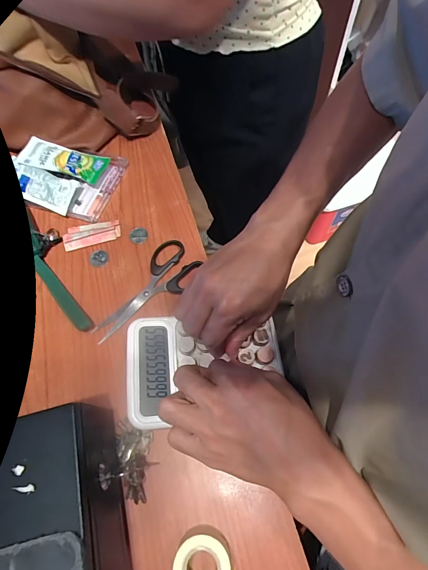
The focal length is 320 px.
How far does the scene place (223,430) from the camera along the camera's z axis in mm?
229

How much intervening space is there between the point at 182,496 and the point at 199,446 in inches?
3.74

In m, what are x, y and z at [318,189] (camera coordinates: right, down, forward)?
(0.095, -0.087, 0.293)

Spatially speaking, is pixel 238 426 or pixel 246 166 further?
pixel 246 166

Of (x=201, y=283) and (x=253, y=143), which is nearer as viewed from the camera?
(x=201, y=283)

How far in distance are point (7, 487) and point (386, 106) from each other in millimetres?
426

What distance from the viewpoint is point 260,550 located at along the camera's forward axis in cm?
27.6

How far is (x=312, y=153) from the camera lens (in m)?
0.304

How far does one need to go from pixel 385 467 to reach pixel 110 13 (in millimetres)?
489

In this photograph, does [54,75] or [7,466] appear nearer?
[7,466]

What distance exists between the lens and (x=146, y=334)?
1.113ft

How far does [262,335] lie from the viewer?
0.325 meters

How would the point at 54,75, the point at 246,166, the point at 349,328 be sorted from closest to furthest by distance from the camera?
1. the point at 349,328
2. the point at 54,75
3. the point at 246,166

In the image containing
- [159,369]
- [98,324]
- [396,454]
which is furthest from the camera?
[98,324]

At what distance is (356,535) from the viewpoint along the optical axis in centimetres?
20.3

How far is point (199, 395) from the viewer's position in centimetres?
24.3

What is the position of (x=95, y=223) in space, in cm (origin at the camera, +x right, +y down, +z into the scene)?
(-15.5, -8.0, 42.2)

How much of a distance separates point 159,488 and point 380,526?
187 mm

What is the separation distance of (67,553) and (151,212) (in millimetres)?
352

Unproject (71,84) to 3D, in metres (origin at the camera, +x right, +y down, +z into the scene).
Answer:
(-0.189, -0.266, 0.428)

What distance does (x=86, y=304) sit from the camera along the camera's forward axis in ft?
1.247

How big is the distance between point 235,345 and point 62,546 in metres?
0.191

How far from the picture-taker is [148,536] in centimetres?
28.3
